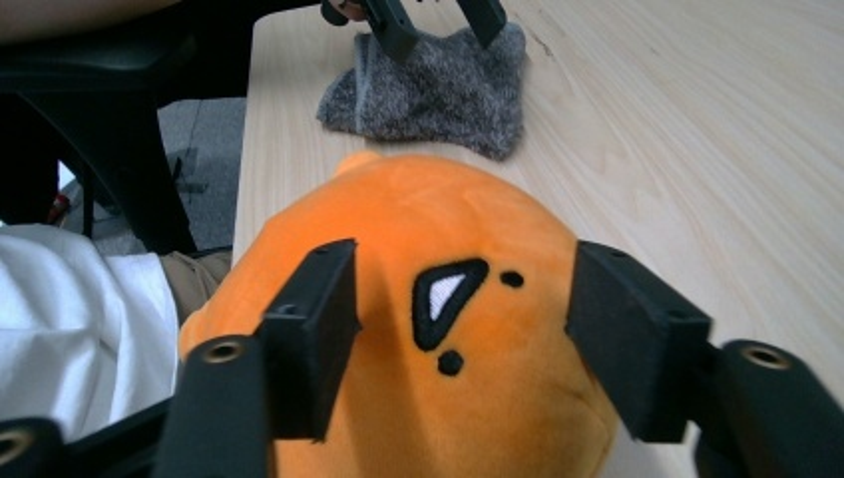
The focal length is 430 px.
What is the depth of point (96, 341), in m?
0.273
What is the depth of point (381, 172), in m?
0.158
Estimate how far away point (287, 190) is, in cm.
29.5
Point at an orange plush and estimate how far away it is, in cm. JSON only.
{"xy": [472, 399], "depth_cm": 9.4}
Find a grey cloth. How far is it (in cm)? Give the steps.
Pixel: (444, 96)
Edges: (330, 85), (519, 91)
Apparent span = √((519 - 330)² + (91 - 85)²) = 189 px
Physical span ≈ 14.3 cm
Distance from the camera = focal length × physical span / apparent span = 430 × 14.3 / 189 = 32.5 cm
